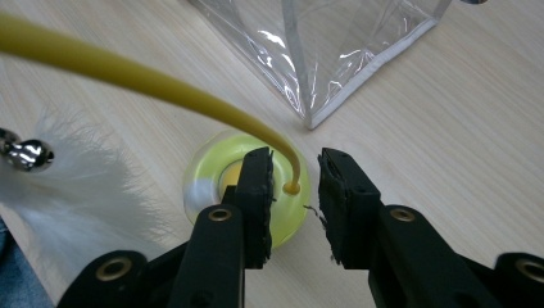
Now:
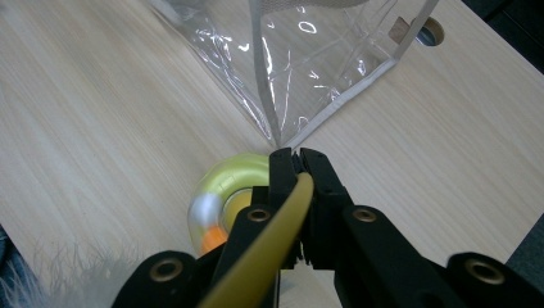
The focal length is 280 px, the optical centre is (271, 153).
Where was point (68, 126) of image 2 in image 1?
[73, 103]
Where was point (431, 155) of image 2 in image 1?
[489, 123]
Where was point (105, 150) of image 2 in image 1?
[112, 127]
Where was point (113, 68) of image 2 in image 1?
[122, 42]
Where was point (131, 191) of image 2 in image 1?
[140, 171]
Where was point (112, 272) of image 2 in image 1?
hidden
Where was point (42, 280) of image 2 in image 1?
[40, 273]
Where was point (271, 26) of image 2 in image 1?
out of view
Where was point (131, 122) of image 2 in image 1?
[141, 96]
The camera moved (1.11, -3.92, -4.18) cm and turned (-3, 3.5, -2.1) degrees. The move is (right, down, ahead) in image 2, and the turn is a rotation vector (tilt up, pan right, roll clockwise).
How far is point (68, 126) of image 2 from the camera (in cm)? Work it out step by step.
Match in image 1: (73, 103)
Lens distortion: small
Without the rotation = (73, 103) rotated by (3, -3.5, 2.1) degrees = (46, 77)
Shift in y = 77 - 126 = -49 px
Pixels from centre = 77 - 153 = -76 px
Depth = (focal length · move down - pixels from centre · move ahead) / shift = (280 · (-3.92) - (-76) · (-4.18)) / (-49) = (-1097.6 - 317.68) / (-49) = -1415.28 / (-49) = 28.9 cm
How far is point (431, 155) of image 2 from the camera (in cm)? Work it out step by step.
Match in image 1: (489, 123)
Lens distortion: small
Without the rotation = (489, 123) rotated by (3, -3.5, 2.1) degrees = (465, 117)
Shift in y = 117 - 155 = -38 px
Pixels from centre = 117 - 153 = -36 px
Depth = (focal length · move down - pixels from centre · move ahead) / shift = (280 · (-3.92) - (-36) · (-4.18)) / (-38) = (-1097.6 - 150.48) / (-38) = -1248.08 / (-38) = 32.8 cm
